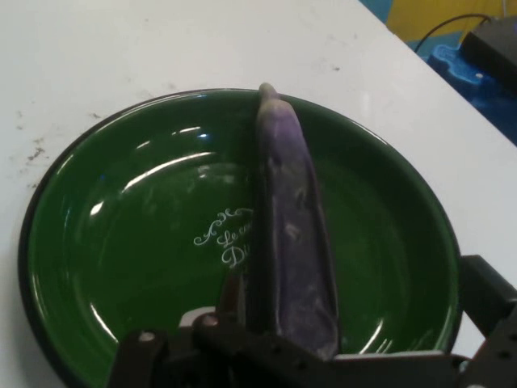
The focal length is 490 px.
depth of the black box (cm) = 82.0
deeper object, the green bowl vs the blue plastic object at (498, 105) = blue plastic object
